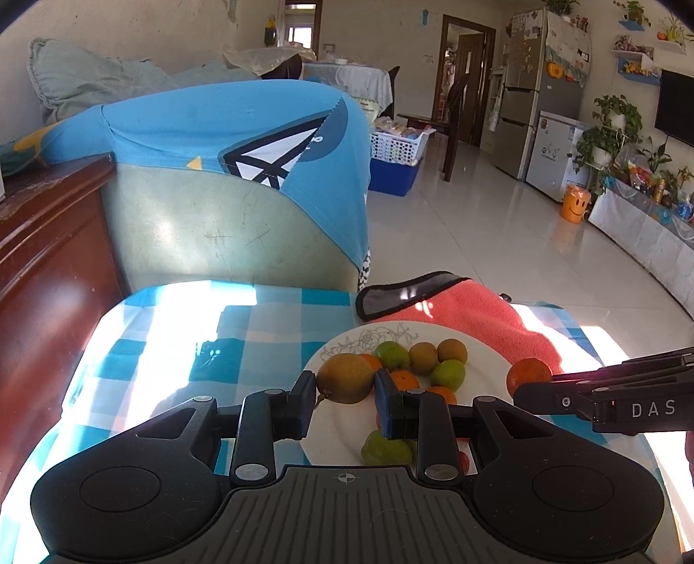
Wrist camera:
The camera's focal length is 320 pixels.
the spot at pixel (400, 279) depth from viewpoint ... 3 ft
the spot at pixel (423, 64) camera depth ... 12 ft
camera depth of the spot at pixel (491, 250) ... 4 ft
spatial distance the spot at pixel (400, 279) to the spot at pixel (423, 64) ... 14 ft
